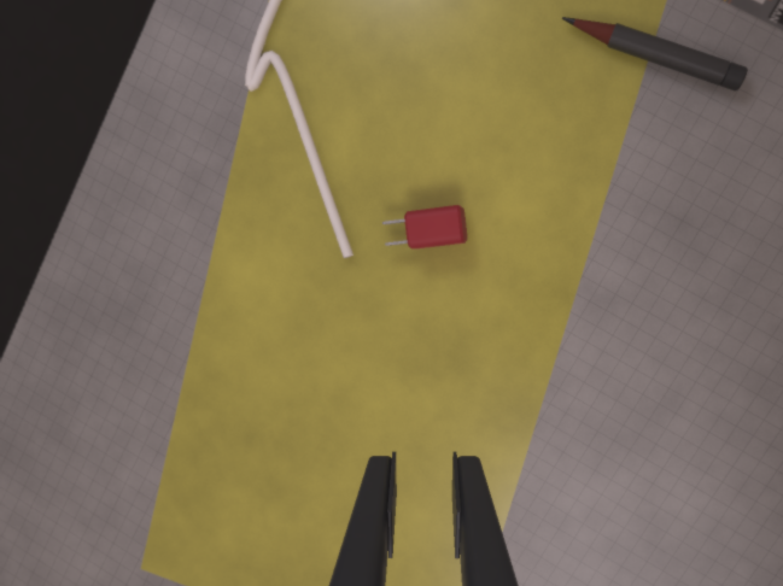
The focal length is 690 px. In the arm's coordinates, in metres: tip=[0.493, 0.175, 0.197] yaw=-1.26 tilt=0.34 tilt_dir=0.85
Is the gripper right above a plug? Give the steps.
Plug: pixel (433, 227)
Where the gripper would land: (503, 333)
Error right in the picture ≈ -0.040 m
Error up in the picture ≈ 0.063 m
Picture right, in the arm's axes = (cos(yaw), sin(yaw)) = (cos(-1.26), sin(-1.26)) = (0.306, -0.952)
Picture up, in the arm's axes = (-sin(yaw), cos(yaw)) = (0.952, 0.306)
Move = error right × picture right + error up × picture up = -0.040 × (0.306, -0.952) + 0.063 × (0.952, 0.306) = (0.048, 0.057) m
Target = tip + move = (0.493, 0.175) + (0.048, 0.057) = (0.541, 0.232) m
Distance to move = √(0.048² + 0.057²) = 0.075 m
Lined up (within 0.02 m)? 0.075 ≥ 0.02, so no
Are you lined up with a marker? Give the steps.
Marker: pixel (665, 53)
Where the gripper would land: (503, 333)
Error right in the picture ≈ 0.087 m
Error up in the picture ≈ 0.158 m
Picture right, in the arm's axes = (cos(yaw), sin(yaw)) = (cos(-1.26), sin(-1.26)) = (0.306, -0.952)
Picture up, in the arm's axes = (-sin(yaw), cos(yaw)) = (0.952, 0.306)
Move = error right × picture right + error up × picture up = 0.087 × (0.306, -0.952) + 0.158 × (0.952, 0.306) = (0.177, -0.034) m
Target = tip + move = (0.493, 0.175) + (0.177, -0.034) = (0.670, 0.141) m
Distance to move = √(0.177² + (-0.034)²) = 0.180 m
Lined up (within 0.02 m)? 0.180 ≥ 0.02, so no
